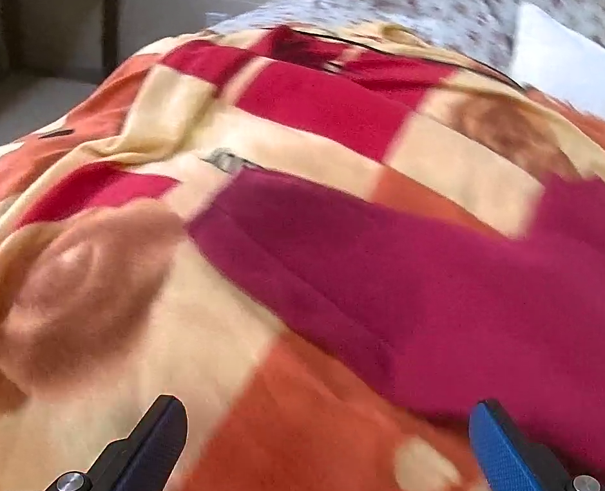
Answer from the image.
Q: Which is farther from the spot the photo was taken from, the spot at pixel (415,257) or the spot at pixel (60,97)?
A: the spot at pixel (60,97)
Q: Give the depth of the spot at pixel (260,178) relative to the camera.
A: approximately 209 millimeters
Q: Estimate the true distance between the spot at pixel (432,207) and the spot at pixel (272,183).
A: approximately 105 millimeters
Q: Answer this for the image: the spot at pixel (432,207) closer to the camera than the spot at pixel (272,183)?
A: no
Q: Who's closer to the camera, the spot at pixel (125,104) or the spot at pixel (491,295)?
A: the spot at pixel (491,295)
